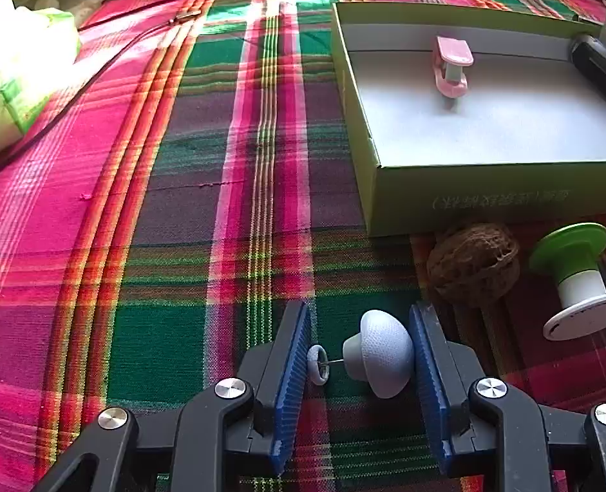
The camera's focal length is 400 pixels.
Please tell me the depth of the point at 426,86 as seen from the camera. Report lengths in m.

0.202

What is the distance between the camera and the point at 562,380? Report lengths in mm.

110

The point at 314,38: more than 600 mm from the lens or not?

No

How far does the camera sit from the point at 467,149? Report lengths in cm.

17.2

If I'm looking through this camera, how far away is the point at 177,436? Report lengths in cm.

6.8

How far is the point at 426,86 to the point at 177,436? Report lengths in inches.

8.1

